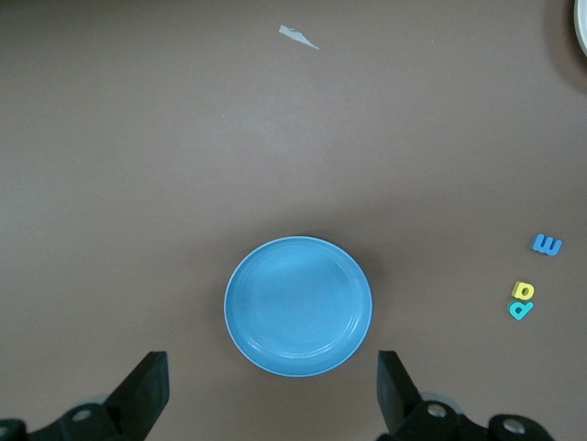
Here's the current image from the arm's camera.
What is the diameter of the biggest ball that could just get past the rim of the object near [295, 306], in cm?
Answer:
18.6 centimeters.
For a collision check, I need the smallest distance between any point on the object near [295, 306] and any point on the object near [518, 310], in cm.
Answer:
20.3 centimeters.
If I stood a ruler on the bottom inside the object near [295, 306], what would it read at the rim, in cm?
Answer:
2.0 centimeters.
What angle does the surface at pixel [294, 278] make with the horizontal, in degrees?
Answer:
0°.
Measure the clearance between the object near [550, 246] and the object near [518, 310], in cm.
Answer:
7.0 centimeters.
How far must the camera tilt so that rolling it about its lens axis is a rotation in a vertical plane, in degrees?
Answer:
82°.
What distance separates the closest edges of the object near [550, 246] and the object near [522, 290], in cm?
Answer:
4.5 centimeters.
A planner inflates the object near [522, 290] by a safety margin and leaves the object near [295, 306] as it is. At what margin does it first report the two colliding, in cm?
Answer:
20.8 centimeters.
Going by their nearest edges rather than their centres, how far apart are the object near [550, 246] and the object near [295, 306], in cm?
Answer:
23.4 centimeters.
